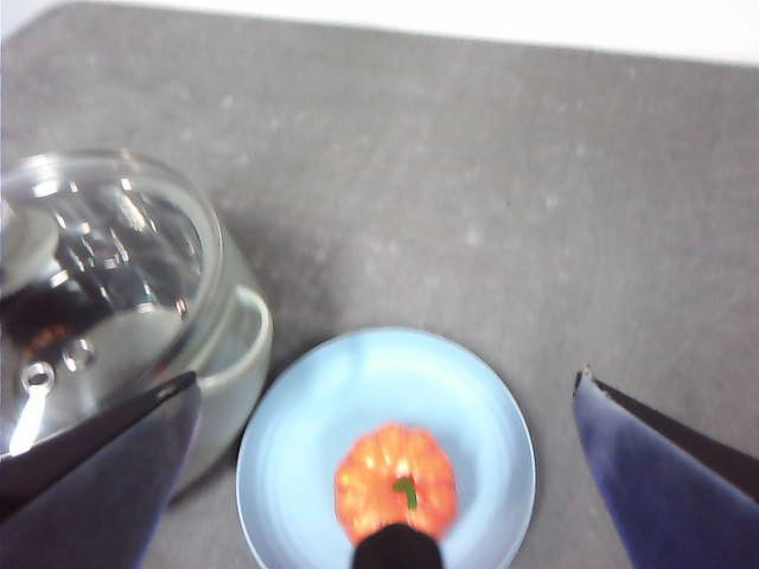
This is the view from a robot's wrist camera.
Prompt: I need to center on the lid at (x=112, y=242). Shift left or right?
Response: Left.

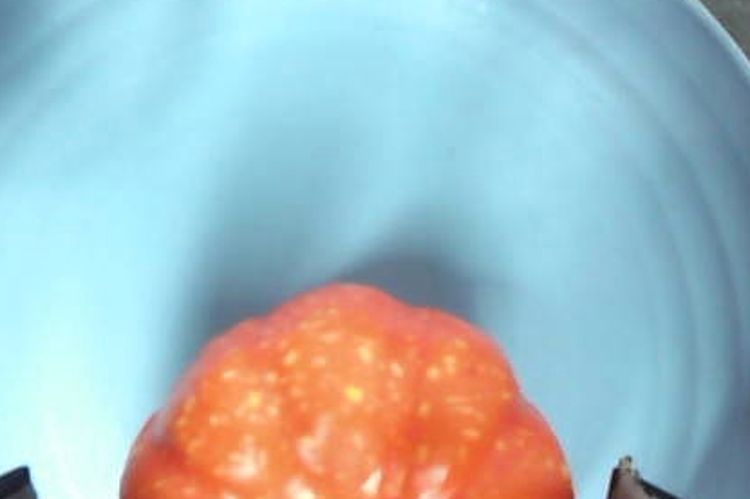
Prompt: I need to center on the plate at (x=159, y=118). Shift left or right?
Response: Left.

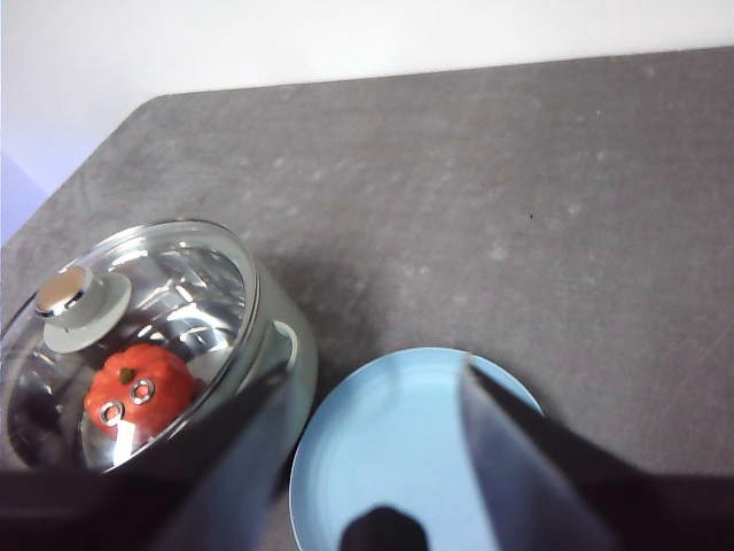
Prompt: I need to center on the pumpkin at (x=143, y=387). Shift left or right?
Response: Left.

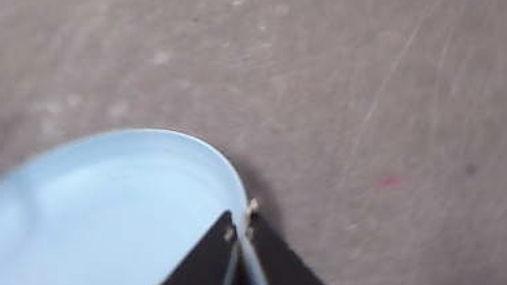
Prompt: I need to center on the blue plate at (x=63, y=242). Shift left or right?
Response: Left.

